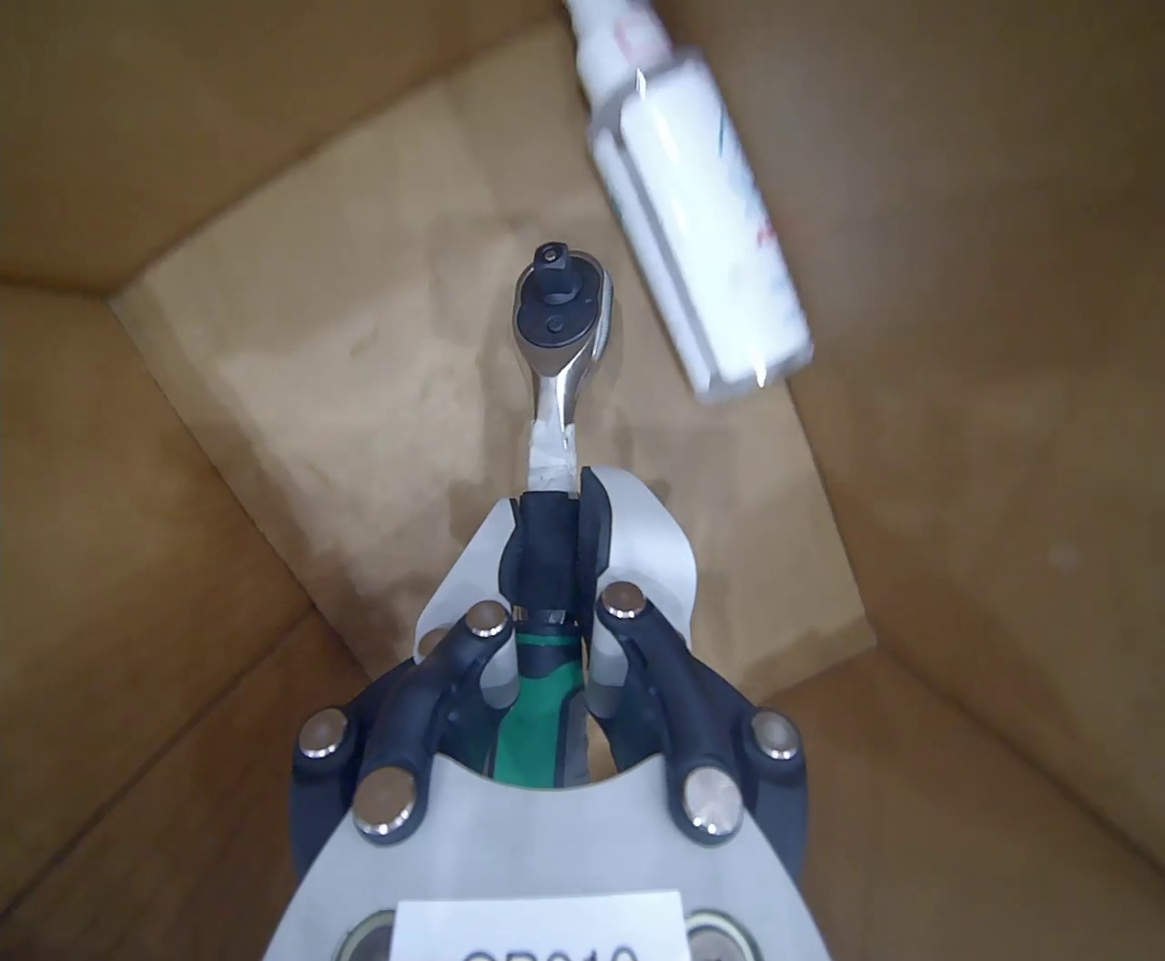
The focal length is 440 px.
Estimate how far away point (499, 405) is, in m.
0.172
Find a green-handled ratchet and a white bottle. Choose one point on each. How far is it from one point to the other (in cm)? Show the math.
Green-handled ratchet: at (561, 309), depth ≈ 12.6 cm
White bottle: at (700, 247), depth ≈ 13.6 cm
Offset across the image ≈ 4.9 cm
Depth offset = 13.6 − 12.6 = 1.0 cm
Total distance = √(offset across the image² + depth offset²) = √(4.9² + 1.0²) = 5.0 cm
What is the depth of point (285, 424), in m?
0.169
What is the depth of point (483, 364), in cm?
16.9
